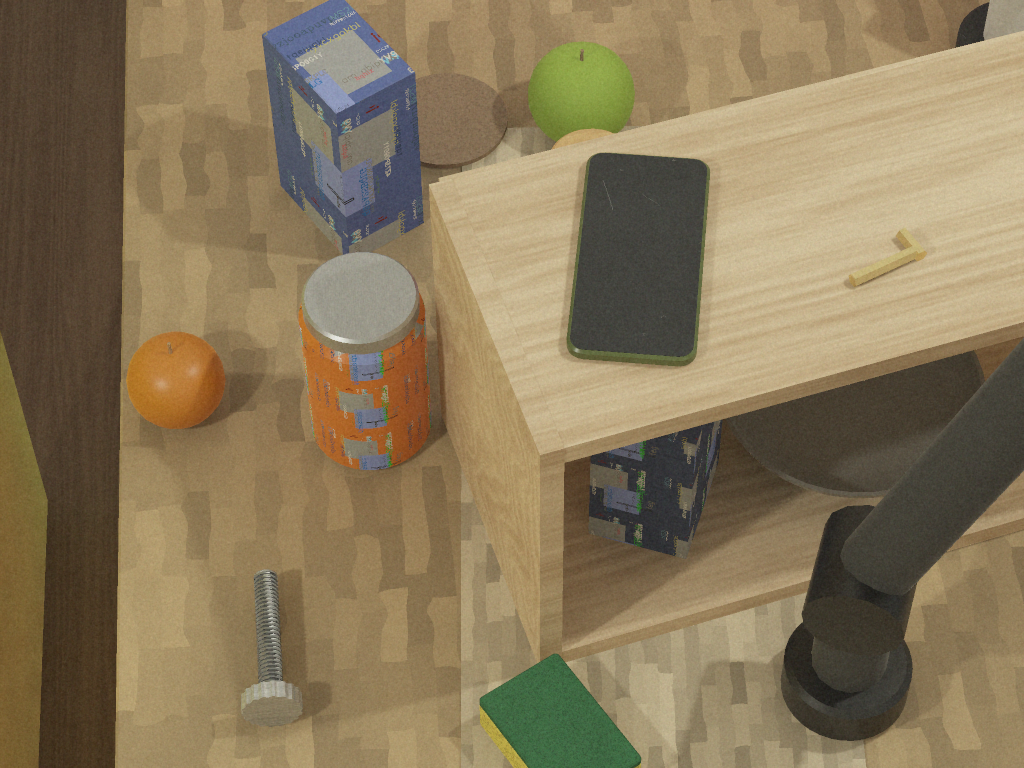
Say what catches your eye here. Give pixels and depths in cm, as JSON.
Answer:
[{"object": "box", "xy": [345, 126], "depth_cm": 170.2}, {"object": "phone", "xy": [639, 260], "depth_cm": 149.1}]

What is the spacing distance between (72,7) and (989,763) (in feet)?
6.669

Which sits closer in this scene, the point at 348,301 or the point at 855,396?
the point at 348,301

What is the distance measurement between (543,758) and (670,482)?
18.9 centimetres

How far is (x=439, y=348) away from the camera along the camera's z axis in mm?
1663

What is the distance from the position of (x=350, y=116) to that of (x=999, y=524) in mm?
509

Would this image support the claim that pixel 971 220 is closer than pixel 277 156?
Yes

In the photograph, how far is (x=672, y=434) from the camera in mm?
1543

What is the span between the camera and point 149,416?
1697mm

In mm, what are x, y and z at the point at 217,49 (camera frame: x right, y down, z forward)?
(-227, -258, 1942)

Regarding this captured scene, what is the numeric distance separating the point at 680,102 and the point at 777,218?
15.80 inches

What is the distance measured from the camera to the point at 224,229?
1.833m

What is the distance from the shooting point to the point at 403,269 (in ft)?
5.330

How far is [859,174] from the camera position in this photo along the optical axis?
60.67 inches

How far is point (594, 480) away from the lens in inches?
63.04

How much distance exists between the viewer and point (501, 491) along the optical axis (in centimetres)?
157.3

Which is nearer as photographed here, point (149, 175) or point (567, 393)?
point (567, 393)

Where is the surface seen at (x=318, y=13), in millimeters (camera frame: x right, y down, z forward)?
(-134, -256, 1742)
